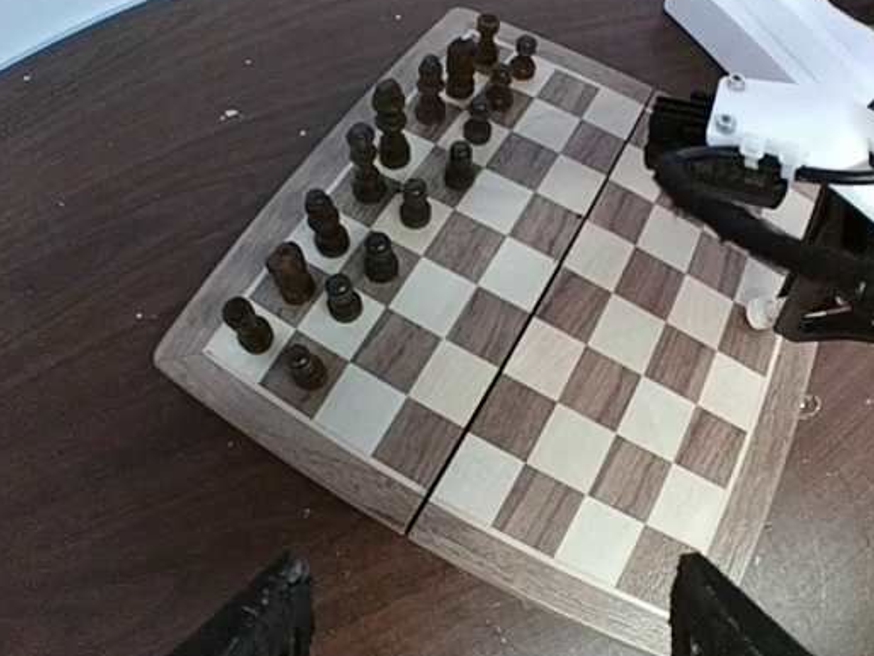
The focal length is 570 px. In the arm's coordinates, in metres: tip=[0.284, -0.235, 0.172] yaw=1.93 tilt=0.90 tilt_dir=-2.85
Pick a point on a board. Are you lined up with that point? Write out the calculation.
Board: at (558, 379)
Going straight down, the gripper lands at: (466, 572)
Offset right in the picture ≈ 0.039 m
Offset up in the picture ≈ 0.085 m
Picture right, in the arm's axes = (cos(yaw), sin(yaw)) = (cos(1.93), sin(1.93)) = (-0.352, 0.936)
Picture up, in the arm's axes = (-sin(yaw), cos(yaw)) = (-0.936, -0.352)
Move = offset right · picture right + offset up · picture up = 0.039 · (-0.352, 0.936) + 0.085 · (-0.936, -0.352) = (-0.093, 0.007) m
Target = tip + move = (0.284, -0.235) + (-0.093, 0.007) = (0.191, -0.228) m
Distance to move = √((-0.093)² + 0.007²) = 0.093 m
Lined up (within 0.02 m)? 0.093 ≥ 0.02, so no
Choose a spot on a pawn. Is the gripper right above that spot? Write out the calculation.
Pawn: at (346, 303)
Going straight down, the gripper lands at: (466, 572)
Offset right in the picture ≈ -0.056 m
Offset up in the picture ≈ 0.111 m
Picture right, in the arm's axes = (cos(yaw), sin(yaw)) = (cos(1.93), sin(1.93)) = (-0.352, 0.936)
Picture up, in the arm's axes = (-sin(yaw), cos(yaw)) = (-0.936, -0.352)
Move = offset right · picture right + offset up · picture up = -0.056 · (-0.352, 0.936) + 0.111 · (-0.936, -0.352) = (-0.084, -0.091) m
Target = tip + move = (0.284, -0.235) + (-0.084, -0.091) = (0.200, -0.326) m
Distance to move = √((-0.084)² + (-0.091)²) = 0.124 m
Lined up (within 0.02 m)? 0.124 ≥ 0.02, so no
